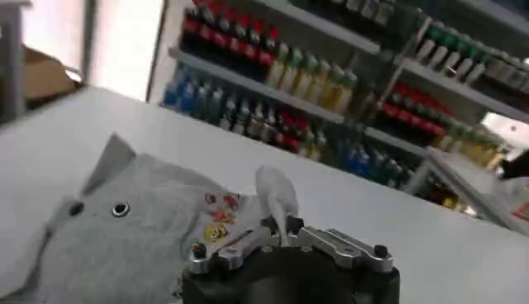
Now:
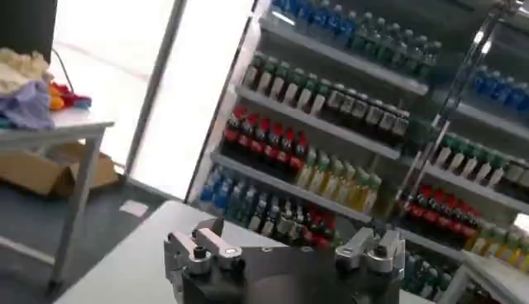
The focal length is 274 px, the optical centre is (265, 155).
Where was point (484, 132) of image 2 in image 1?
[474, 23]
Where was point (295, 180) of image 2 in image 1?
[265, 79]
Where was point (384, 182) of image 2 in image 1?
[360, 80]
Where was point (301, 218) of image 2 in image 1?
[272, 120]
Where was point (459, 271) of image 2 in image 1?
[422, 165]
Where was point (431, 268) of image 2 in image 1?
[396, 165]
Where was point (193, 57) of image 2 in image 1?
out of view
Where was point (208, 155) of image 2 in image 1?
[166, 50]
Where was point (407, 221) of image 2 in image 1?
[379, 121]
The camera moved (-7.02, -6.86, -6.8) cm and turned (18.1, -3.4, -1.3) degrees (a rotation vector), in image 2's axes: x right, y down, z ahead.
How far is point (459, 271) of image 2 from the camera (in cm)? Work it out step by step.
Match in image 1: (422, 165)
Lens distortion: small
Without the rotation = (422, 165) rotated by (-18.1, 3.4, 1.3) degrees = (455, 262)
Disparity in y = 262 - 271 = -9 px, too small to triangulate
Depth ~ 124.9 cm
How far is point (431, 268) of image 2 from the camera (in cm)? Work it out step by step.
Match in image 1: (396, 165)
Lens distortion: small
Without the rotation = (396, 165) rotated by (-18.1, 3.4, 1.3) degrees = (425, 261)
Disparity in y = 261 - 268 = -7 px, too small to triangulate
Depth ~ 143.0 cm
